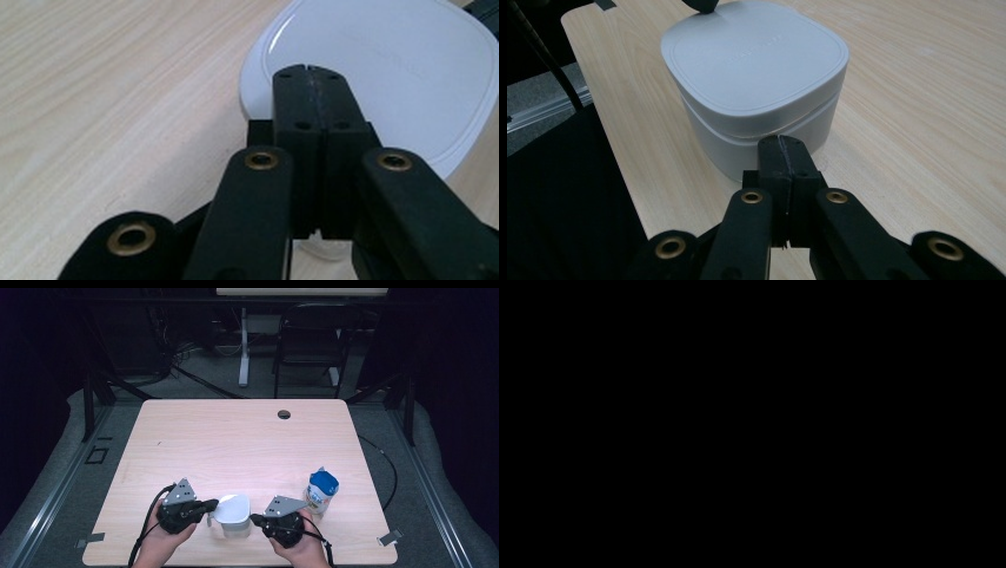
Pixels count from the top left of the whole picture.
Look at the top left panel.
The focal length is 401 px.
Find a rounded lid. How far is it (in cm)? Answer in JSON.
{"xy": [391, 62], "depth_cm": 12.3}
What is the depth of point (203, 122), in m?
0.246
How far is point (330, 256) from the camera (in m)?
0.204
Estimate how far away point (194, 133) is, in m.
0.241
